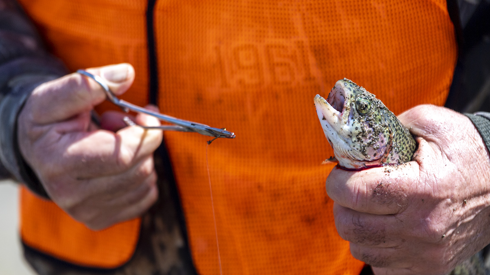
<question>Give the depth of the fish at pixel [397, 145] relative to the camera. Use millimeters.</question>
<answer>442</answer>
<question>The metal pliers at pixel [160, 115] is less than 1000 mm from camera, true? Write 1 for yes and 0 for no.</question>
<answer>1</answer>
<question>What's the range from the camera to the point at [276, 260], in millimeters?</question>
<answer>506</answer>
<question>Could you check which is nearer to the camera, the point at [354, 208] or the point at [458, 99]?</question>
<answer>point at [354, 208]</answer>
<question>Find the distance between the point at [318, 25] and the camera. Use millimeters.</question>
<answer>460</answer>
